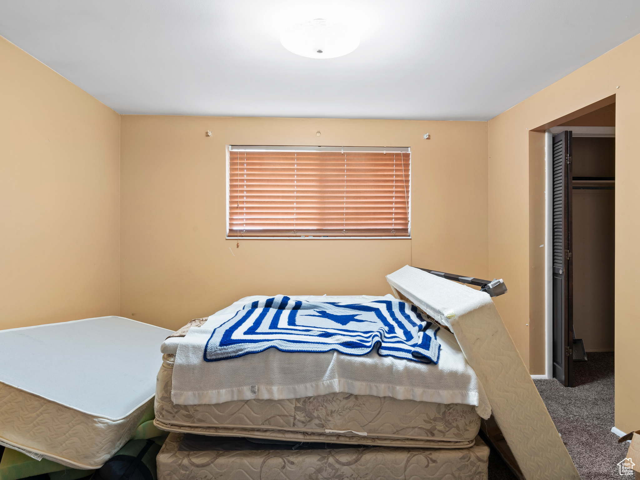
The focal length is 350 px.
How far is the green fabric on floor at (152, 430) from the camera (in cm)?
168.8
